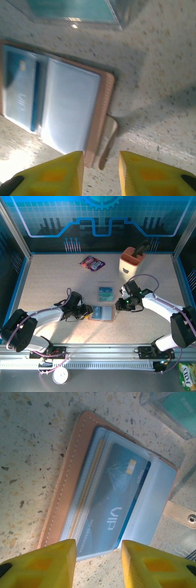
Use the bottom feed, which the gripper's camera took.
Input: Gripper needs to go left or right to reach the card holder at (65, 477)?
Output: The card holder at (65, 477)? left.
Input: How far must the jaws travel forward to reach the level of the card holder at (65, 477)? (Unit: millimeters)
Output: Roughly 20 mm ahead of the tips.
